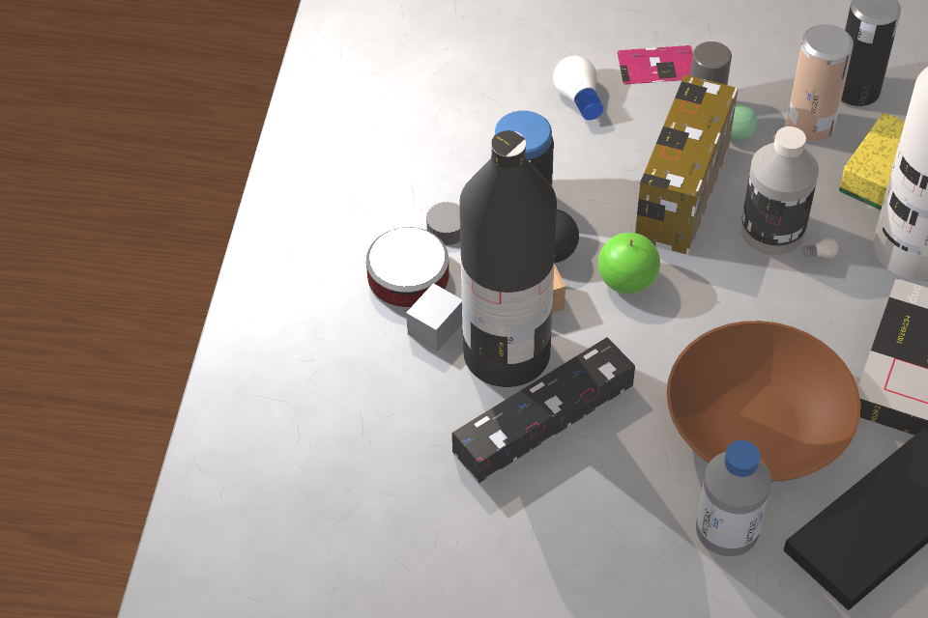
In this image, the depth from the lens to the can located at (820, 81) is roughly 1.9 meters.
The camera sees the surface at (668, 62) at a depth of 2.0 meters.
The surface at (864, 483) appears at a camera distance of 1.7 meters.
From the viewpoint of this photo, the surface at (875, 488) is 1.7 meters away.
